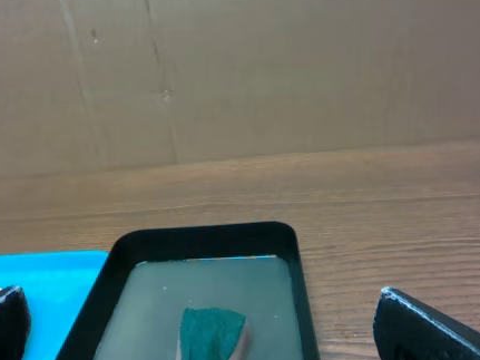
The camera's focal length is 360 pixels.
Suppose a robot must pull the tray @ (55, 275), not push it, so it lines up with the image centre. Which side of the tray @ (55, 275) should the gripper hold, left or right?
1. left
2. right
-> 2
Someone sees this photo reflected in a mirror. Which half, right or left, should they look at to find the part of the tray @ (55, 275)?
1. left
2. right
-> 2
